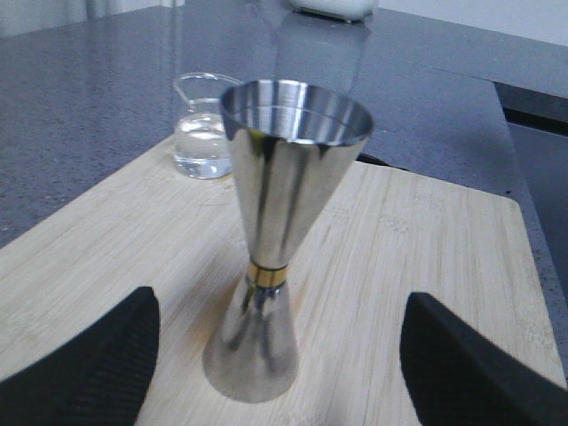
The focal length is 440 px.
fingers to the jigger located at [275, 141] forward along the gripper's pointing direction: 0.5 inches.
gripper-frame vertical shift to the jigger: Up by 1.8 inches.
